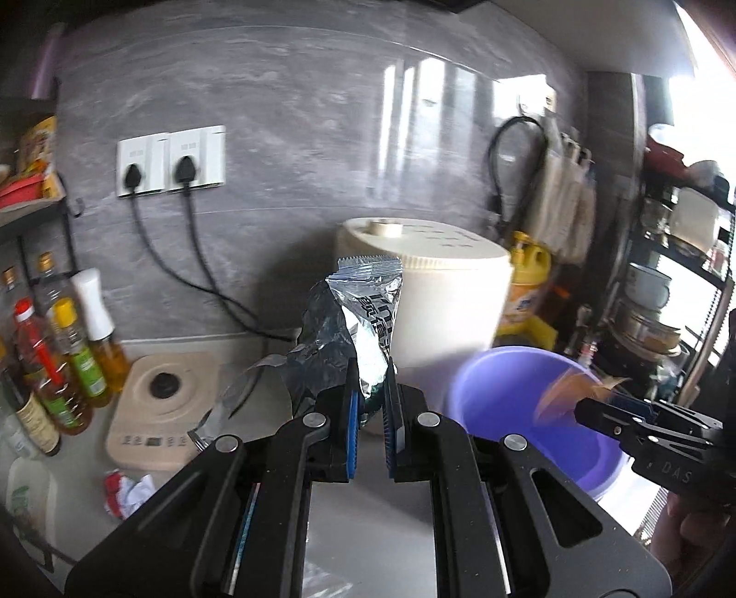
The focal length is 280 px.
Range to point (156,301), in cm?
37.3 cm

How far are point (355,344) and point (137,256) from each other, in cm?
43.1 cm

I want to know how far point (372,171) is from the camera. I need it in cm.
41.7 cm

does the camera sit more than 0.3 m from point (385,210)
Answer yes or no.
Yes

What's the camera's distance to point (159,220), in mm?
327 mm

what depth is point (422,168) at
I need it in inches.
17.4 in

